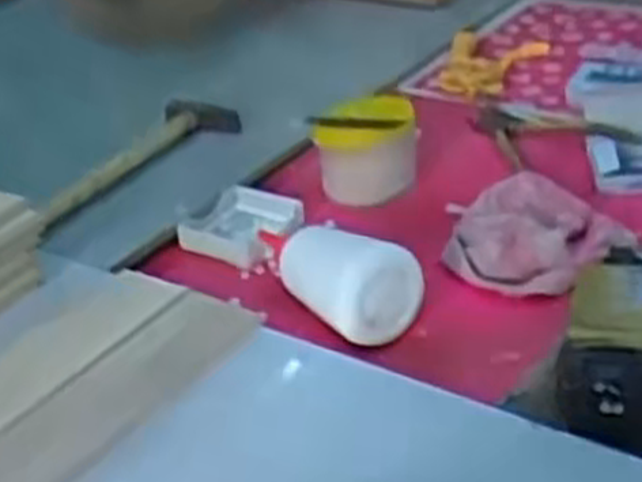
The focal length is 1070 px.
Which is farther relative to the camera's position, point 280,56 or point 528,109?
point 280,56

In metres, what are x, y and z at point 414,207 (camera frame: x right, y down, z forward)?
(0.072, -0.026, 0.840)

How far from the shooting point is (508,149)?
3.034 feet

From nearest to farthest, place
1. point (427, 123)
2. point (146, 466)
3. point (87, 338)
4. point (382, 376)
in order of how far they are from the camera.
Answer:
point (146, 466) < point (382, 376) < point (87, 338) < point (427, 123)

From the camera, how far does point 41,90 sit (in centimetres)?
113.9

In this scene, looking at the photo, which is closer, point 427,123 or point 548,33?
point 427,123

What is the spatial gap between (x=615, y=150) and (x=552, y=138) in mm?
78

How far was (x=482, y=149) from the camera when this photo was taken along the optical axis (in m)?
0.920

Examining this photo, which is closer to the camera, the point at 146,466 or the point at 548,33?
the point at 146,466

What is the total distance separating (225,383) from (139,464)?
79 mm

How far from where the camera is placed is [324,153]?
2.763 ft

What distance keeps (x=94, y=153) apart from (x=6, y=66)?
13.3cm

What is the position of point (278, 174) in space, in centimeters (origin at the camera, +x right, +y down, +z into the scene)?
(-3.5, -5.4, 87.6)

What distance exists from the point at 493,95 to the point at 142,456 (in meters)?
0.562

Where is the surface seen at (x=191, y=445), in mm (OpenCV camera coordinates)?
(-69, 109, 568)

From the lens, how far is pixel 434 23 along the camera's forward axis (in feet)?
3.851

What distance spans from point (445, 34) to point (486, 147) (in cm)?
32.4

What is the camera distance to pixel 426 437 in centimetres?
57.4

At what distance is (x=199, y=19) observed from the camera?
122.3 cm

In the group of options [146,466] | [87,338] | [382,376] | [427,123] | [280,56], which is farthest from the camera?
[280,56]

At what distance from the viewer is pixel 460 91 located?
1008 millimetres

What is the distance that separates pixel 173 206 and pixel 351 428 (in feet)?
1.078

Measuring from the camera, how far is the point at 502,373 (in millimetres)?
657
